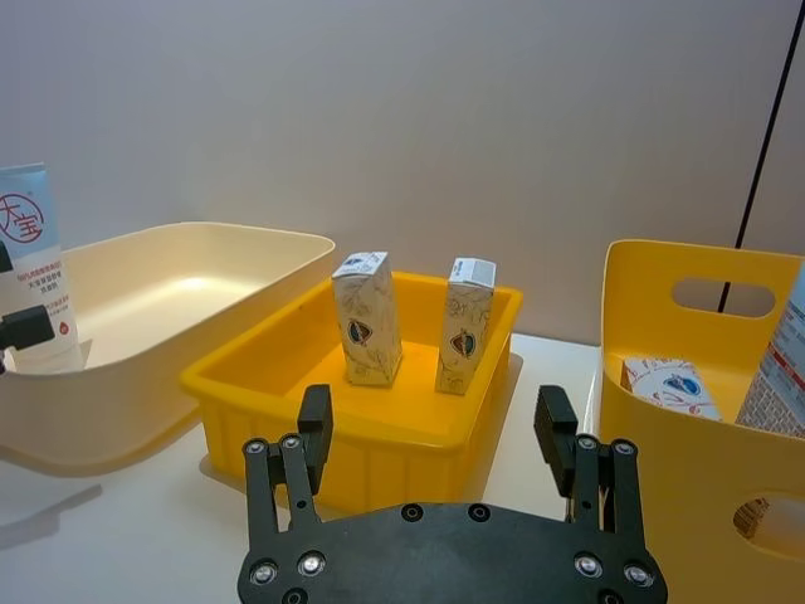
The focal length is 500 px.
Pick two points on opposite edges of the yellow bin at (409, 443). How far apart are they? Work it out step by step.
True span ≈ 24.2 cm
Edges: (189, 368), (506, 408)
Span in the image = sqrt((506 - 189)^2 + (408 - 368)^2) = 320 px
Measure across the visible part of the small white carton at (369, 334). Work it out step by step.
True span ≈ 11.0 cm
Edges: (358, 253), (376, 383)
Span in the image = sqrt((376 - 358)^2 + (383 - 253)^2) = 131 px
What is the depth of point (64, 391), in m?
0.290
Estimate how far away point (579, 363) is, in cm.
47.7
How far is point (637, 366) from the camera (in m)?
0.437
